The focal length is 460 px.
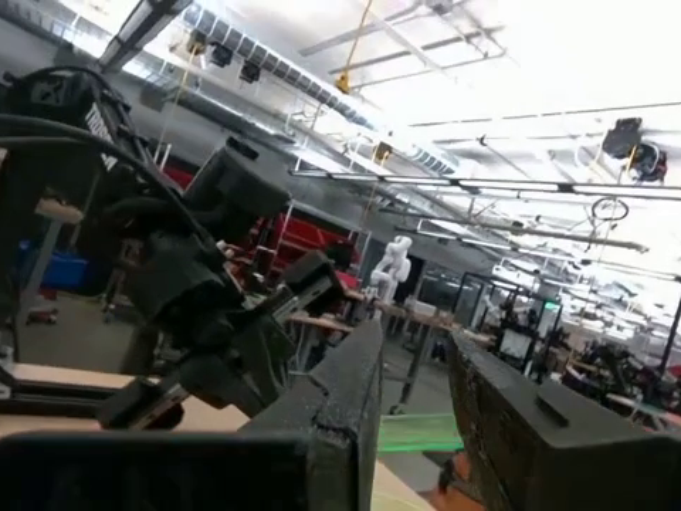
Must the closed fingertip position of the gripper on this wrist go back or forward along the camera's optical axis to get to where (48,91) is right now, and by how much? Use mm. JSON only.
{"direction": "forward", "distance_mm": 394}

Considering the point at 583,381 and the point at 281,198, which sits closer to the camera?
the point at 281,198

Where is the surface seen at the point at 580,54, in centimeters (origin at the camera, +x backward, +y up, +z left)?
(-295.3, 133.7, -160.2)

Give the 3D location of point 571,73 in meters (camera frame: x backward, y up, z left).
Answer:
(-3.174, 1.302, -1.647)

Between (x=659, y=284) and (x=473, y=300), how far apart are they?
187.8 cm

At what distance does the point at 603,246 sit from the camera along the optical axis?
467.0 cm

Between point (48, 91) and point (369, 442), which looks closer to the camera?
point (369, 442)

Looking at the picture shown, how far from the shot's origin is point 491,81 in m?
3.57

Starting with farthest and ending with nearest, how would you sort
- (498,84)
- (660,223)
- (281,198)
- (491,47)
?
1. (660,223)
2. (498,84)
3. (491,47)
4. (281,198)

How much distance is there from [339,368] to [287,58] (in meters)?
4.41

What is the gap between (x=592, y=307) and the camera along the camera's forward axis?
4760mm

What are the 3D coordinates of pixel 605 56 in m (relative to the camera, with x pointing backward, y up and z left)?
(-2.887, 1.302, -1.729)

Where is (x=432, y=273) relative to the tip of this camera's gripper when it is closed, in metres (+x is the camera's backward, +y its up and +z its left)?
(-5.037, -0.182, -1.025)

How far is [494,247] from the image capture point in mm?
5126

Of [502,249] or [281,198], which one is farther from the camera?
[502,249]

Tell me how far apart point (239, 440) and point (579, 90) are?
3915 millimetres

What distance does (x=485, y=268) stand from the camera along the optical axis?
5126 millimetres

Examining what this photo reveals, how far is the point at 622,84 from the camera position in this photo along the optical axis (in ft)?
10.07

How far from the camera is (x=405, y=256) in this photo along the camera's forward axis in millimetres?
3637

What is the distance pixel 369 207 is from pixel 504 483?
5.23 m

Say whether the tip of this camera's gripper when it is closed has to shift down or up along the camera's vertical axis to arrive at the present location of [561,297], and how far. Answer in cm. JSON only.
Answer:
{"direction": "down", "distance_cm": 44.1}

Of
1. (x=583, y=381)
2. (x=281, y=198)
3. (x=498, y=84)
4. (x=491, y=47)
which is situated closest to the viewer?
(x=281, y=198)

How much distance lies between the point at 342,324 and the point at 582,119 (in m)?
2.55

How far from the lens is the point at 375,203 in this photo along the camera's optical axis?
5266 millimetres

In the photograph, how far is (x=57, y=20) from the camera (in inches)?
167.80

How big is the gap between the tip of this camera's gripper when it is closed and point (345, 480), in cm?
5.5

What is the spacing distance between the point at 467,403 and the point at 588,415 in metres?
0.03
